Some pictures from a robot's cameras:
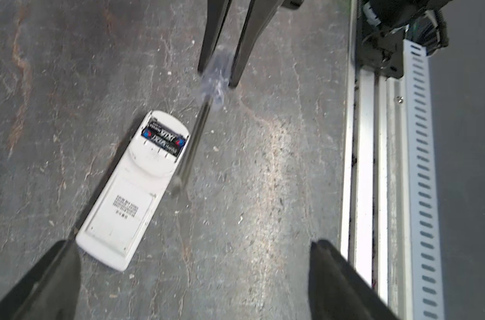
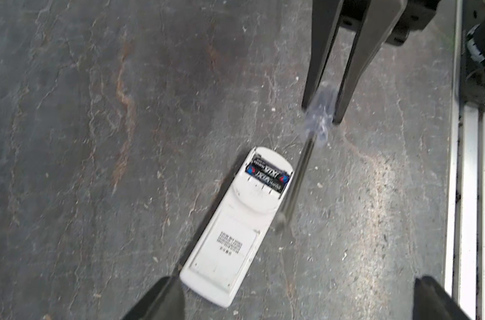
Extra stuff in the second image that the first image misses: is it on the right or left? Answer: Left
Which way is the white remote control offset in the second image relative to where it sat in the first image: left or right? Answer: Right
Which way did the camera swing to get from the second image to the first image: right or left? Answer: Right
